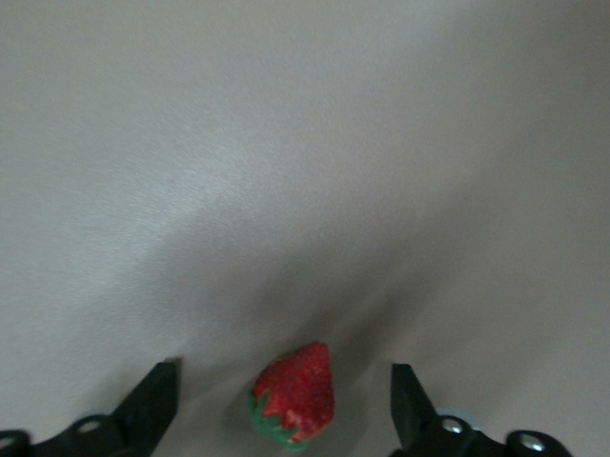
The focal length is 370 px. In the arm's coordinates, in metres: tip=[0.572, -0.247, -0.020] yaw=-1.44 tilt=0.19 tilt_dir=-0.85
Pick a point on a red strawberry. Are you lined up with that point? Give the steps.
Red strawberry: at (291, 397)
Where the gripper would land: (284, 372)
Error right in the image ≈ -0.001 m
Error up in the image ≈ 0.002 m
Image right, in the arm's axes = (cos(yaw), sin(yaw)) = (cos(-1.44), sin(-1.44)) = (0.130, -0.991)
Image up, in the arm's axes = (-sin(yaw), cos(yaw)) = (0.991, 0.130)
Move = error right × image right + error up × image up = -0.001 × (0.130, -0.991) + 0.002 × (0.991, 0.130) = (0.002, 0.001) m
Goal = tip + move = (0.572, -0.247) + (0.002, 0.001) = (0.574, -0.246) m
Distance to move = √(0.002² + 0.001²) = 0.002 m
Lined up (within 0.02 m)? 0.002 < 0.02, so yes
